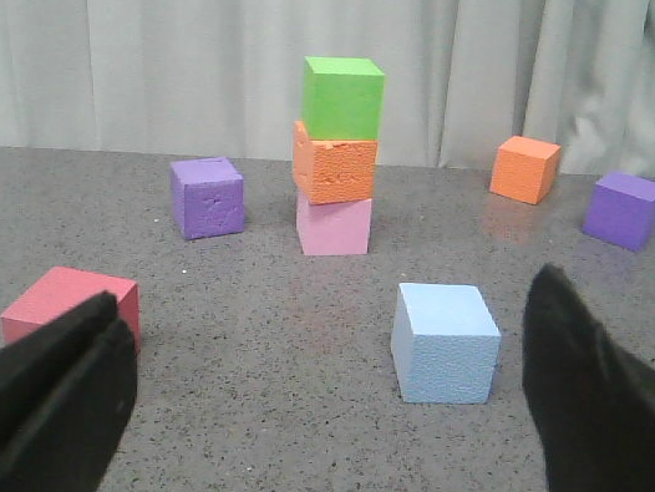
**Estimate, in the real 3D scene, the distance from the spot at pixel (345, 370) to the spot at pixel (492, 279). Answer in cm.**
20 cm

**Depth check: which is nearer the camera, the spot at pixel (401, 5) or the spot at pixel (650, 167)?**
the spot at pixel (401, 5)

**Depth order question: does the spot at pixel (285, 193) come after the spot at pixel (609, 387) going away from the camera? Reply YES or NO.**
YES

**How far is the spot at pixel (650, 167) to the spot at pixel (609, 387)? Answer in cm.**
88 cm

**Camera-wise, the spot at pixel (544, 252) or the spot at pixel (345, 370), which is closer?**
the spot at pixel (345, 370)

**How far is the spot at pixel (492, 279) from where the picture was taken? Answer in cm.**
58 cm

